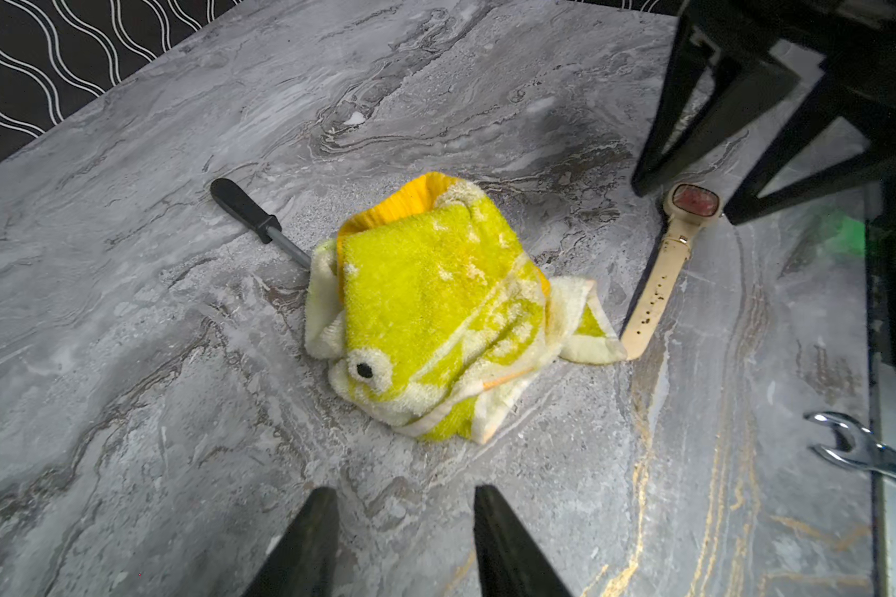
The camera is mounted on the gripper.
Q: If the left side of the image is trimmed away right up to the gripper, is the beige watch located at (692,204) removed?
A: no
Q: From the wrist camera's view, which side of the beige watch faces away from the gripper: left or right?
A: right
